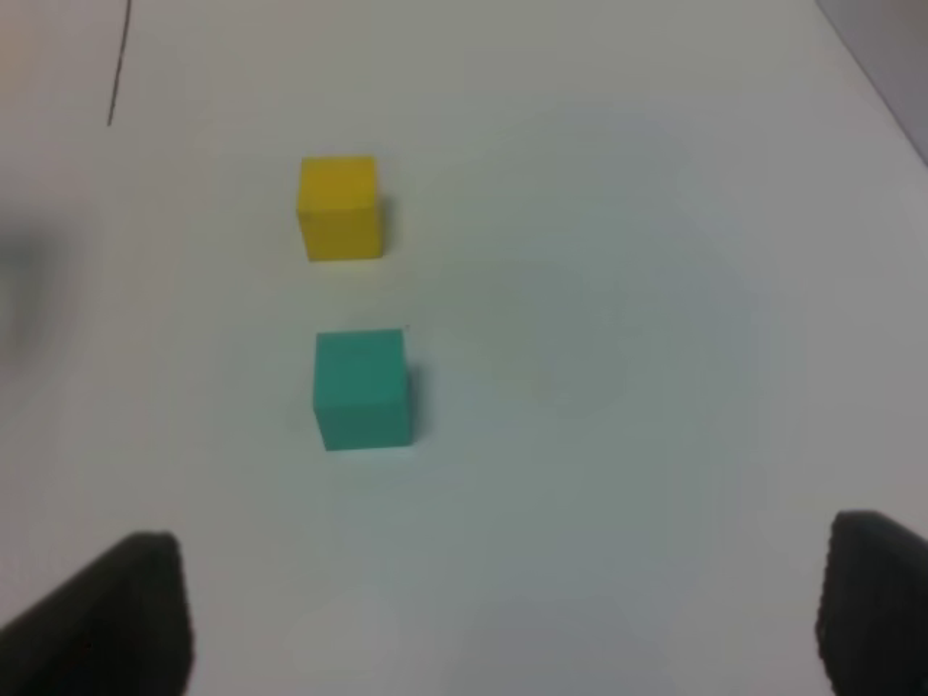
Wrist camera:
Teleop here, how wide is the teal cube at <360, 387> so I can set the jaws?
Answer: 0.041 m
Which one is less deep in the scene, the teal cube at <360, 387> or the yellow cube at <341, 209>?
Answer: the teal cube
